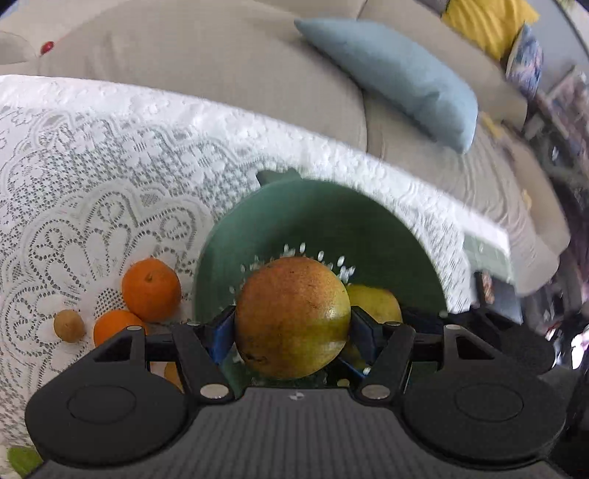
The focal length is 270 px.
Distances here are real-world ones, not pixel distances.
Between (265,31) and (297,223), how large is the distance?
0.512 meters

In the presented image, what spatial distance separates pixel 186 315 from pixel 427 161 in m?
0.506

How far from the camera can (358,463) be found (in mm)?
38

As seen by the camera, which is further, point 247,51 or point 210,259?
point 247,51

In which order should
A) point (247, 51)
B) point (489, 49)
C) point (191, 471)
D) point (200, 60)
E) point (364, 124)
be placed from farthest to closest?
1. point (489, 49)
2. point (364, 124)
3. point (247, 51)
4. point (200, 60)
5. point (191, 471)

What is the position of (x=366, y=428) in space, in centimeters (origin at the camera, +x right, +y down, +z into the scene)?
(1.5, 3.9, 4.8)

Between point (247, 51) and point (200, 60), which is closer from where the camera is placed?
point (200, 60)

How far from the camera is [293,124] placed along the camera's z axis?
37.4 centimetres

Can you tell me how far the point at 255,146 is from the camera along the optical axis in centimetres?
31.6

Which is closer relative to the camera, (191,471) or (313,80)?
(191,471)

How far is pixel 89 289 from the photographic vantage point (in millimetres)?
180

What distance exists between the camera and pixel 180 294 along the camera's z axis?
0.191 metres

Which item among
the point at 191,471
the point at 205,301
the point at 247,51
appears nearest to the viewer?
the point at 191,471

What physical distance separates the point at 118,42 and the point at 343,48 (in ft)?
1.459

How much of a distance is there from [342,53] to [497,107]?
99.1 centimetres

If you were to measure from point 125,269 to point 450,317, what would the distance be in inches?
10.09

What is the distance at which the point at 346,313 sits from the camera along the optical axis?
12.8 cm

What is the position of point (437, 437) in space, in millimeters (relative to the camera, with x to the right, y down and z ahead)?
(29, 39, 41)

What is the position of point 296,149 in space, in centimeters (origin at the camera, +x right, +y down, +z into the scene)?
(0.1, -12.4, 33.9)

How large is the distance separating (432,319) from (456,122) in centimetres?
45.8

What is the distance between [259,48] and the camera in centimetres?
42.6

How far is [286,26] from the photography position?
0.515 metres

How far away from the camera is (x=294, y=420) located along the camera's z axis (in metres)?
0.051
